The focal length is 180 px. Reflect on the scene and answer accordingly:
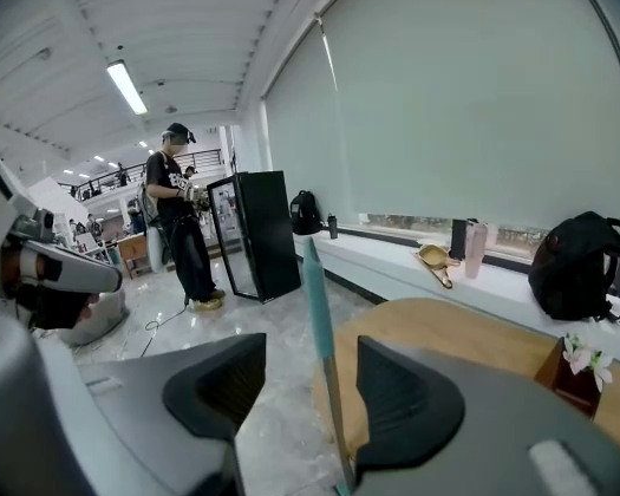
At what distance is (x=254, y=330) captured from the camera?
114.5cm

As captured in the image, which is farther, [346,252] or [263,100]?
[263,100]

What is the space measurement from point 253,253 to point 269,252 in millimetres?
139

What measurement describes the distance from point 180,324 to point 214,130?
22.286ft

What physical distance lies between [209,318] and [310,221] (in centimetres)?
136.7

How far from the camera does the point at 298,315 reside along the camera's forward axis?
4.106 ft

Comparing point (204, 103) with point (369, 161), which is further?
point (204, 103)

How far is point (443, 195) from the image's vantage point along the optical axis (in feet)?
2.594

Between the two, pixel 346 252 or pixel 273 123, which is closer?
pixel 346 252

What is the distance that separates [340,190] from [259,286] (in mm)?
1074

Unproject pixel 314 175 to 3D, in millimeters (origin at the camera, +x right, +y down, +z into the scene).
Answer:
(50, -766, 1797)

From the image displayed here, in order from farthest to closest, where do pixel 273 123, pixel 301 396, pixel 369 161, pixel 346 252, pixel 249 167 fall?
pixel 249 167
pixel 273 123
pixel 346 252
pixel 369 161
pixel 301 396

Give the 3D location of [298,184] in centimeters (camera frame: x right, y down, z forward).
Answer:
(-14.9, -79.8, 217.0)

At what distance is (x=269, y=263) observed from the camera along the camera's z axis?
1.422 metres

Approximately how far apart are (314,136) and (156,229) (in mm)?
1650

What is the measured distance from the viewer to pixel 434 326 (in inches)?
15.66

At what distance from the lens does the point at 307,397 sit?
65.1cm

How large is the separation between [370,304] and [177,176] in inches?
69.50

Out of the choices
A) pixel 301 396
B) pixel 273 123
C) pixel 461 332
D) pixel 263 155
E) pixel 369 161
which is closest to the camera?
pixel 461 332

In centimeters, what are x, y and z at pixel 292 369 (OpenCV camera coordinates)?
(-9.2, 63.1, 81.6)

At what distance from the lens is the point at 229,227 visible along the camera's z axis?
1379mm

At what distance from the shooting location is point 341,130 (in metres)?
1.273

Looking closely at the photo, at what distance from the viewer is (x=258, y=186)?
1.255 m
